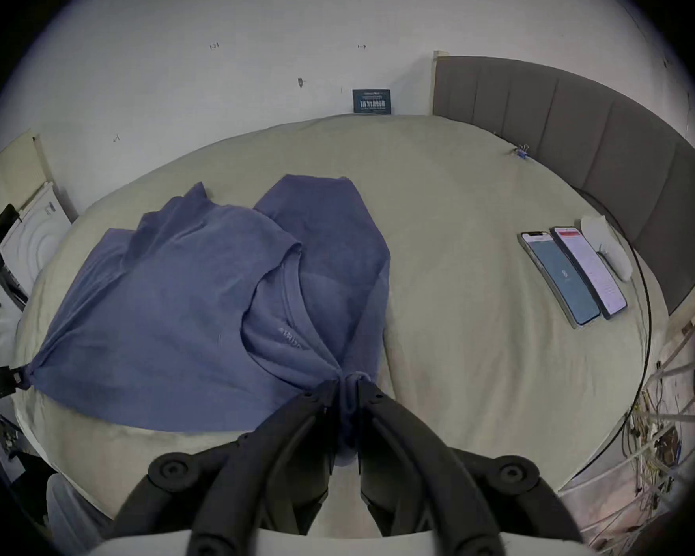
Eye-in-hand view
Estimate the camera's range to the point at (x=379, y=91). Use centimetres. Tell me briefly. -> The point at (x=379, y=91) lies at roughly 77.7 cm from the camera.
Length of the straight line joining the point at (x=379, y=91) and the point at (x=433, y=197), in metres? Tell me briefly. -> The estimated distance from the point at (x=433, y=197) to the point at (x=379, y=91) is 0.881 m.
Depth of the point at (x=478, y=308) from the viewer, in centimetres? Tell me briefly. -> Measured from the camera, the point at (x=478, y=308) is 17.5 cm away.
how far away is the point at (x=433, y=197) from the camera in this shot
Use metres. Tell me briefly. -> The depth of the point at (x=433, y=197) is 0.284 m.
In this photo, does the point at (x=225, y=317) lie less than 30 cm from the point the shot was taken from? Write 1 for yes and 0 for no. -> 1
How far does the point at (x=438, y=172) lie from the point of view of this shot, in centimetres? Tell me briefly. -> From where the picture was taken, the point at (x=438, y=172) is about 33.5 cm away.
